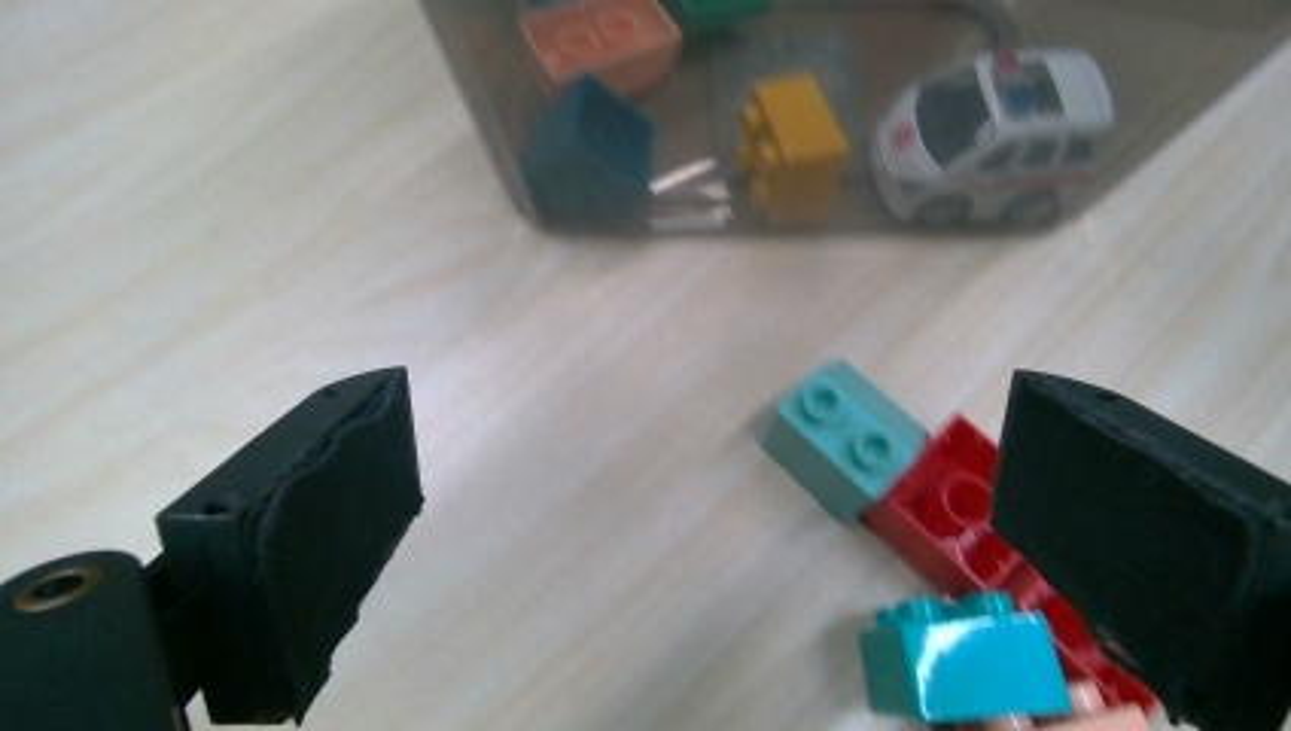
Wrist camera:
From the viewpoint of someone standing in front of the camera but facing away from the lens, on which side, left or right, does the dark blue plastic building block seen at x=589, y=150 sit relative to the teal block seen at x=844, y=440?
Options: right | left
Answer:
left
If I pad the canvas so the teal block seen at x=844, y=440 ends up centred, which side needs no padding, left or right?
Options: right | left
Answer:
left
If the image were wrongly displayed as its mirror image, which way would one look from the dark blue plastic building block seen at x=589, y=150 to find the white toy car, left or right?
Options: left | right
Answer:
left
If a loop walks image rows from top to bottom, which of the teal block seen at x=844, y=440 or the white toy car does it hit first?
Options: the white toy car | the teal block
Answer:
the white toy car
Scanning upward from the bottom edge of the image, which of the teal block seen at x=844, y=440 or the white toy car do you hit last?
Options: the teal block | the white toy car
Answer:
the white toy car
